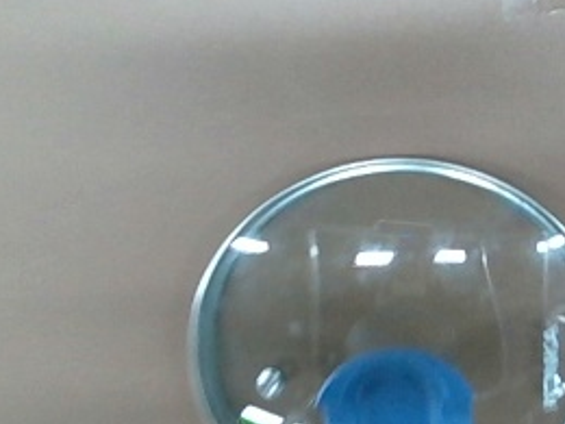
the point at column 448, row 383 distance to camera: 30.0 centimeters
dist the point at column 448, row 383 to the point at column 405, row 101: 10.7 centimeters
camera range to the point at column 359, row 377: 30.2 centimeters
